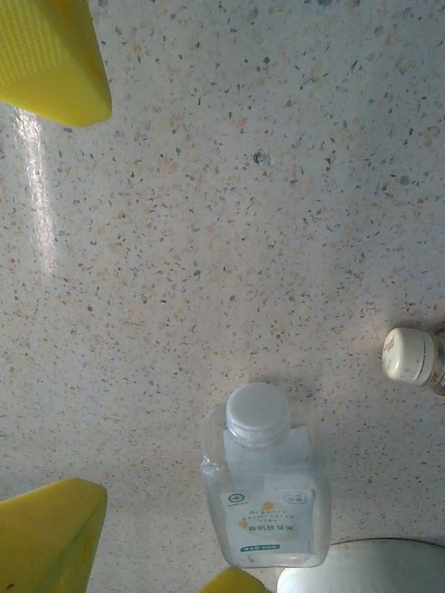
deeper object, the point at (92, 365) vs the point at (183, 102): The point at (92, 365)
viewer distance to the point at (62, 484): 91 mm
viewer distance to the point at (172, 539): 379 mm
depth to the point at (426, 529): 343 mm
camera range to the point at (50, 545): 70 mm
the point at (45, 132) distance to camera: 173 mm
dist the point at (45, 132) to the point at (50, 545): 172 mm
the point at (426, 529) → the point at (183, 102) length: 419 mm
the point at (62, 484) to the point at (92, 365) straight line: 168 mm
